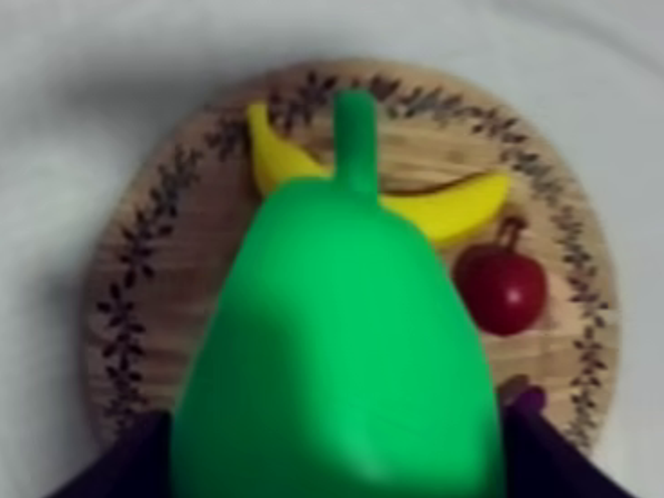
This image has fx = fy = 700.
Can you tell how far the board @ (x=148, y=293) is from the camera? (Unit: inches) 13.6 inches.
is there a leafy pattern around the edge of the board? yes, a dark leafy one
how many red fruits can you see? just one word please one
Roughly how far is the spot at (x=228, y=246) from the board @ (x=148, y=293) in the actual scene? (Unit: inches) 1.9 inches.
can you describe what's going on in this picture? a shiny green toy that looks like a pear or similar fruit is held up close to the camera, blocking much of the view. behind it is a round wooden board with a dark leafy border, holding a yellow toy banana, a dark red toy fruit with a stem and a bit of something purple. the board sits on a pale, whitish surface.
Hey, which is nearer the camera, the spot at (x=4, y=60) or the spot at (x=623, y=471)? The spot at (x=4, y=60).
